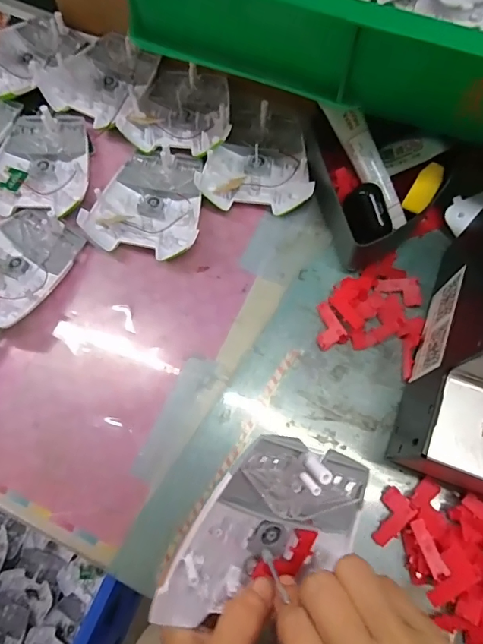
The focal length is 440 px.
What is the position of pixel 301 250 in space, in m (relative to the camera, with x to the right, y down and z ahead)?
(0.052, -0.063, 0.386)

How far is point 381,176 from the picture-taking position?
0.354m

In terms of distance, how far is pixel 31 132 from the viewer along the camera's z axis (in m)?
0.422

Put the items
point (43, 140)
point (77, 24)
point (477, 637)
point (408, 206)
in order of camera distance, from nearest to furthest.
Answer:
1. point (477, 637)
2. point (408, 206)
3. point (43, 140)
4. point (77, 24)

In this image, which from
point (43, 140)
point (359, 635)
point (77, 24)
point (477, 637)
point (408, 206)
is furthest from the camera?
point (77, 24)

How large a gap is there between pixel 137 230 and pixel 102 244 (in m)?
0.032

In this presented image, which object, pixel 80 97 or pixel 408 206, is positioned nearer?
pixel 408 206

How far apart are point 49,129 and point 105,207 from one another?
10.7 cm

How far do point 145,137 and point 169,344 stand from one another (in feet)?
0.641

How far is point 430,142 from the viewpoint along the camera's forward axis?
13.97 inches

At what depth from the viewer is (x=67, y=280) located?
1.272ft

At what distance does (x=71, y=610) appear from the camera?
743mm

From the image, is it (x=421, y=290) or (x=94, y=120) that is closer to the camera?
(x=421, y=290)

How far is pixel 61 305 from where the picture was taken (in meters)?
0.387

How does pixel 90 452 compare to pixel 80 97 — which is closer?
pixel 90 452

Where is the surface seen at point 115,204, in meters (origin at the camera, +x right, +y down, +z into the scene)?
(-0.113, -0.105, 0.395)

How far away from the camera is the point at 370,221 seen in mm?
339

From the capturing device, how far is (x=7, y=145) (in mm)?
414

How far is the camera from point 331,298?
0.359 meters

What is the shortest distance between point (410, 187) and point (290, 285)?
0.125 metres

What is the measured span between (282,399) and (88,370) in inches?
6.29

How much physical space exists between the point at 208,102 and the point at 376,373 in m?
0.300

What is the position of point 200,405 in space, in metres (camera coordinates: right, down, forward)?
(-0.032, 0.066, 0.349)
